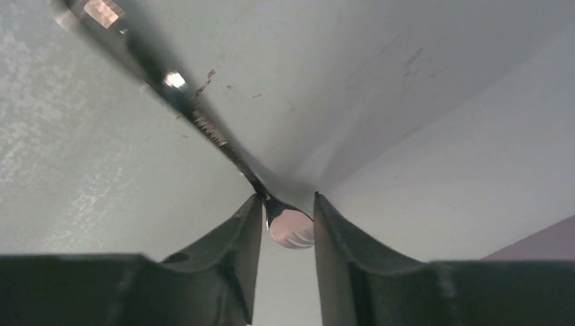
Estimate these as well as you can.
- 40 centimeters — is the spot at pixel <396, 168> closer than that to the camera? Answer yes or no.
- Yes
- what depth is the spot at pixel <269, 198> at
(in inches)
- In camera coordinates, the spot at pixel <269, 198> has a depth of 6.0 inches.
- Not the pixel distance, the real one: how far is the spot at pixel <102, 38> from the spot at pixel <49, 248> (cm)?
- The distance of the spot at pixel <102, 38> from the spot at pixel <49, 248> is about 13.0 centimeters.
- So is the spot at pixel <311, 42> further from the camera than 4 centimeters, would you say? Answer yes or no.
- Yes
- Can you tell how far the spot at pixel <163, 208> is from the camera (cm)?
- Along the camera's viewing axis, the spot at pixel <163, 208> is 14.8 centimeters out.
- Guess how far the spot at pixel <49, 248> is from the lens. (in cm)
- The estimated depth of the spot at pixel <49, 248> from the camera is 15.8 centimeters.
